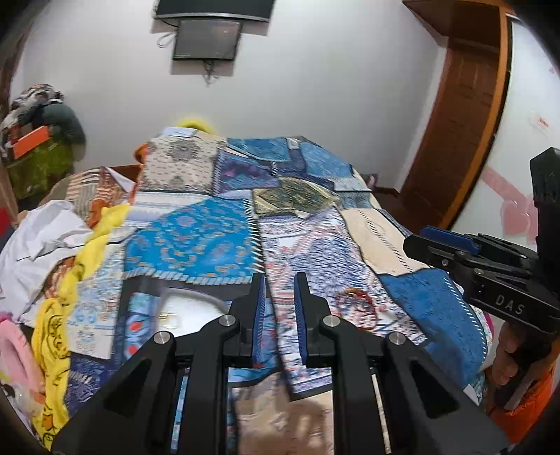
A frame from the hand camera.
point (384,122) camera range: 1.623 m
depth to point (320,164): 0.796 m
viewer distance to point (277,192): 0.539 m
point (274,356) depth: 0.190 m
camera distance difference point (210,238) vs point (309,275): 0.068 m
